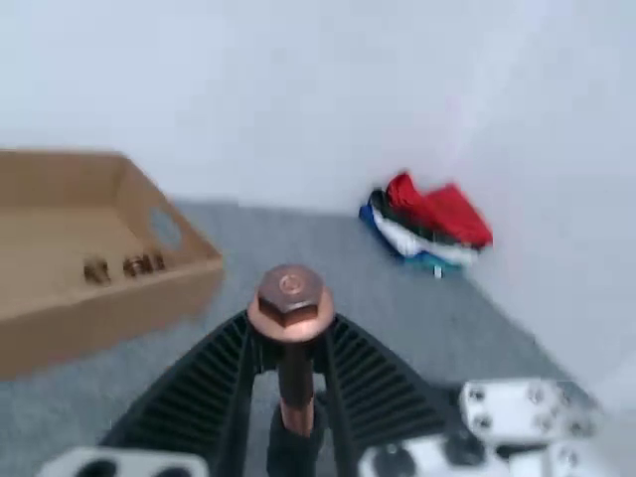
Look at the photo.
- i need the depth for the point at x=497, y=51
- 71.4 cm.
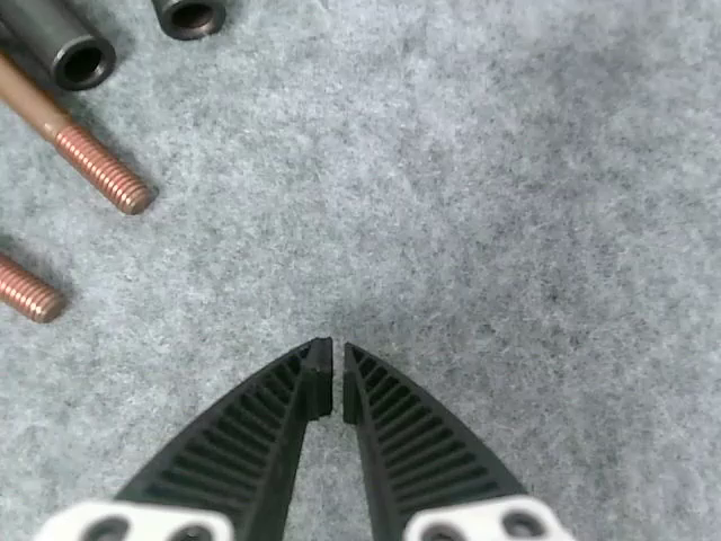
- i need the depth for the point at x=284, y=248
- 14.1 cm.
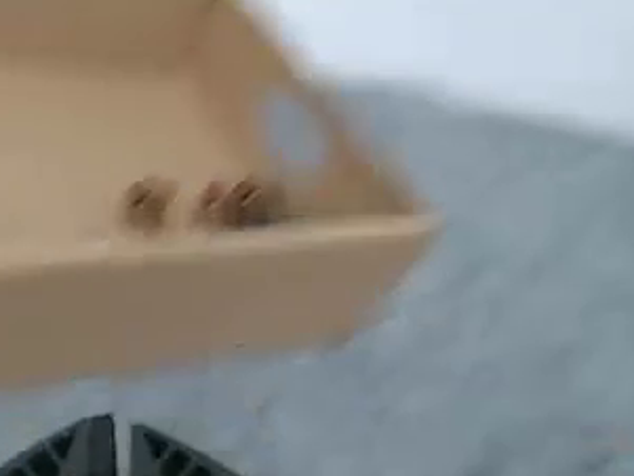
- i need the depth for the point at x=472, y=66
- 60.5 cm.
